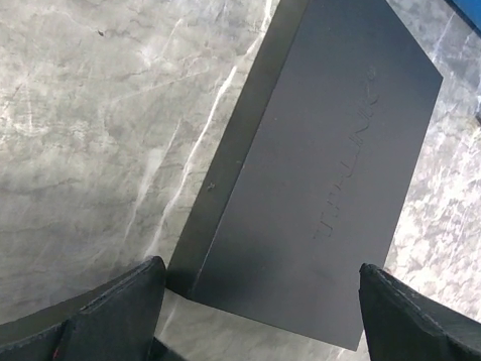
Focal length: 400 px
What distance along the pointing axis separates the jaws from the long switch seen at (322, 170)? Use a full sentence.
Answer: Counting only the direction the gripper points, the long switch seen at (322, 170) is ahead of the jaw tips by 1.6 in.
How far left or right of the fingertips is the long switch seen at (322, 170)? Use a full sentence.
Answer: Seen from the wrist camera, the long switch seen at (322, 170) is offset from the fingertips by 1.0 in right.
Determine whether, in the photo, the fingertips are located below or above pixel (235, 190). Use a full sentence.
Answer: In the photo, the fingertips are below pixel (235, 190).
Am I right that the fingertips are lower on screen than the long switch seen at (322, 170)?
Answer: Yes.
